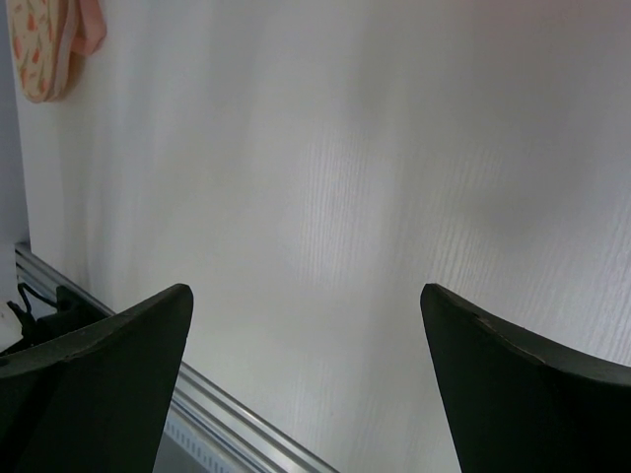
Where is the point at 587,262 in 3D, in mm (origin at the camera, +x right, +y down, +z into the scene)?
(159, 13, 223)

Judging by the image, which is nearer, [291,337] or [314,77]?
[314,77]

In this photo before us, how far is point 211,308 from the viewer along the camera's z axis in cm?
43.7

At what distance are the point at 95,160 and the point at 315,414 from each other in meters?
0.44

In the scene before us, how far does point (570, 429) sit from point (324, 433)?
13.45 inches

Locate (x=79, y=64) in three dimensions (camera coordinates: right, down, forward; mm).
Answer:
(-316, -235, 511)

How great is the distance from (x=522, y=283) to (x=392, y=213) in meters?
0.10

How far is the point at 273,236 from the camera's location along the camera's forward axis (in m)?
0.36

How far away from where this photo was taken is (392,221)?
0.29 metres

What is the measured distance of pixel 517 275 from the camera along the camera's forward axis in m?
0.25

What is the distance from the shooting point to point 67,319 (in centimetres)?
59.2

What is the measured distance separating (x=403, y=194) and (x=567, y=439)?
226mm

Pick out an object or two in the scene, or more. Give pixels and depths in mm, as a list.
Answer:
- bag (39, 44): 515 mm
- aluminium rail (227, 414): 454 mm

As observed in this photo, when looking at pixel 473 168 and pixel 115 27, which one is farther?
pixel 115 27

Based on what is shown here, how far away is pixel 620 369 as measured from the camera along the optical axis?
75mm

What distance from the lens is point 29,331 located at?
0.54 m

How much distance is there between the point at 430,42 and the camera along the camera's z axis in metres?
0.25

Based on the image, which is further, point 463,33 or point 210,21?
point 210,21
